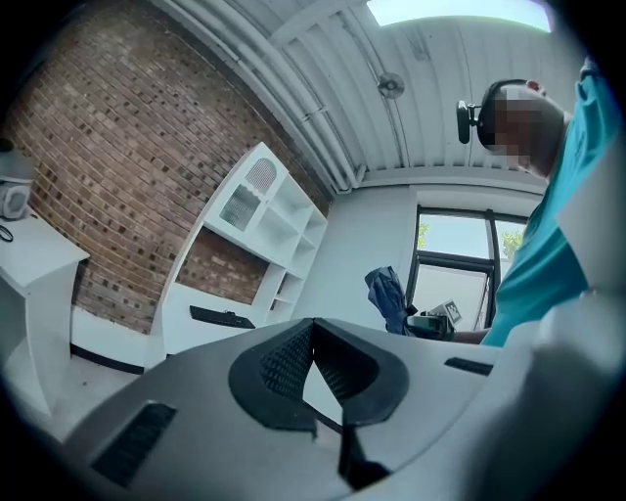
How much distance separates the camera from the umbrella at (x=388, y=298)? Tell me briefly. Looks like 1.0 feet.
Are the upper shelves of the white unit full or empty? They look empty.
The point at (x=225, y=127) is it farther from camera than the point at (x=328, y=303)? no
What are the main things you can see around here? A person in a teal top, a white shelving unit, a brick wall, a window, a white desk, a dark blue folded item and a black gripper.
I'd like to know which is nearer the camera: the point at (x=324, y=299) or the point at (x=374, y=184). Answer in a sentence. The point at (x=324, y=299) is closer.
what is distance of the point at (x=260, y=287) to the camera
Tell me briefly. Around 4.1 feet.
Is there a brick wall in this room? Yes, there is.
